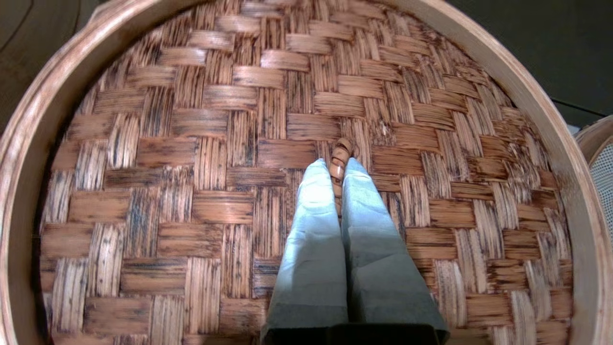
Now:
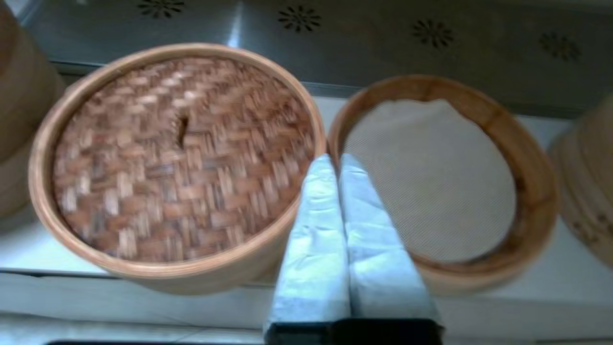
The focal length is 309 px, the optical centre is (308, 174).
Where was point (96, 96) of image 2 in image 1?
[151, 38]
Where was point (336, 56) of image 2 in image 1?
[518, 29]
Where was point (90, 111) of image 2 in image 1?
[136, 74]
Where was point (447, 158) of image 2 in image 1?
out of view
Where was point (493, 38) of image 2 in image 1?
out of view
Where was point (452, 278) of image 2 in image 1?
out of view
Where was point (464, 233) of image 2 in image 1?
out of view
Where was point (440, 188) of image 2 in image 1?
out of view
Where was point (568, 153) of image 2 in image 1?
out of view
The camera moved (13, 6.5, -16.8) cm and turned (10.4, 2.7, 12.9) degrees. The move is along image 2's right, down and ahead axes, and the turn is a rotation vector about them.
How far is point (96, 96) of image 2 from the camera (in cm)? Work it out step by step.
Match in image 1: (151, 38)
Lens distortion: small
With the camera's turn undone = (151, 38) rotated by (-10.4, -2.7, -12.9) degrees = (121, 136)
Disparity in y = 136 - 96 = 40 px
Pixels from centre = 136 - 174 = -38 px
Depth = (focal length * move down - pixels from centre * move ahead) / disparity = (309 * 6.5 - (-38) * (-16.8)) / 40 = (2008.5 - 638.4) / 40 = 1370.1 / 40 = 34.3 cm
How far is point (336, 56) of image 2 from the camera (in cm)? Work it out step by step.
Match in image 1: (518, 29)
Lens distortion: small
With the camera's turn undone = (518, 29) rotated by (-10.4, -2.7, -12.9) degrees = (455, 59)
Disparity in x = 455 - 336 = 119 px
Pixels from centre = 455 - 308 = 147 px
Depth = (focal length * move right - pixels from centre * move ahead) / disparity = (309 * 13 - 147 * (-16.8)) / 119 = (4017 - (-2469.6)) / 119 = 6486.6 / 119 = 54.5 cm
